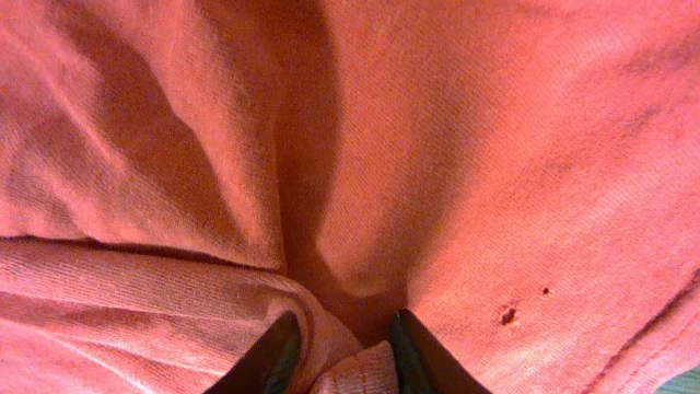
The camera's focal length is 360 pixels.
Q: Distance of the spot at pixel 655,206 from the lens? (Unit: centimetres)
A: Looks like 8.0 centimetres.
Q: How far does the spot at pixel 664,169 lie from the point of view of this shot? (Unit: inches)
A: 3.0 inches.
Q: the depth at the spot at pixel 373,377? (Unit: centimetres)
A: That's 8.4 centimetres.
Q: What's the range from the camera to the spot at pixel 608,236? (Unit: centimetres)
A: Depth: 8.3 centimetres.
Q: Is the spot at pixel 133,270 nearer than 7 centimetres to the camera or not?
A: No
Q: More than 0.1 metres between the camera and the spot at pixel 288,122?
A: No
